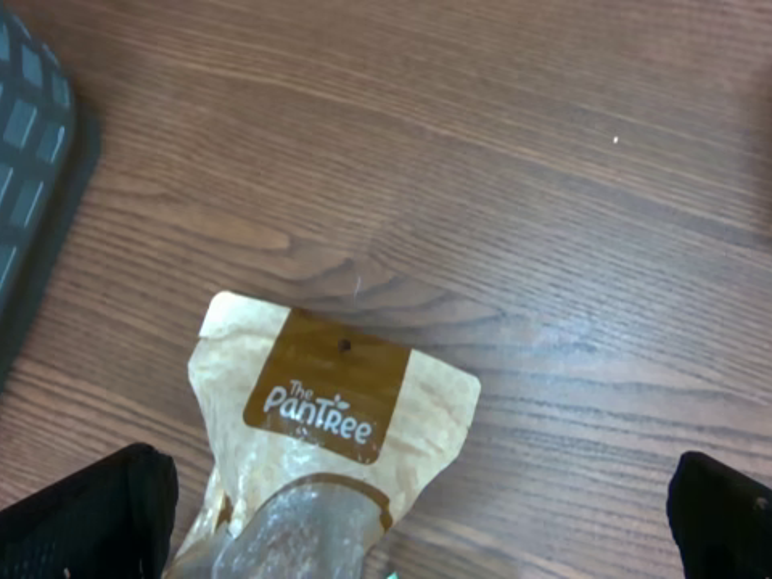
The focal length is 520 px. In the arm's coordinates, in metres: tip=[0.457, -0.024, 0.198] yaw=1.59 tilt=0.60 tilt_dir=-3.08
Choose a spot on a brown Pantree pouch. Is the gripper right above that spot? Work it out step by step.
Brown Pantree pouch: pixel (338, 410)
Going straight down, the gripper lands at: (423, 406)
Error right in the image ≈ -0.040 m
Error up in the image ≈ -0.002 m
Image right, in the arm's axes = (cos(yaw), sin(yaw)) = (cos(1.59), sin(1.59)) = (-0.019, 1.000)
Image up, in the arm's axes = (-sin(yaw), cos(yaw)) = (-1.000, -0.019)
Move = error right × image right + error up × image up = -0.040 × (-0.019, 1.000) + (-0.002) × (-1.000, -0.019) = (0.003, -0.040) m
New position = tip + move = (0.457, -0.024) + (0.003, -0.040) = (0.460, -0.064) m
Distance to move = √(0.003² + (-0.040)²) = 0.040 m
Lined up (within 0.02 m)? 0.040 ≥ 0.02, so no
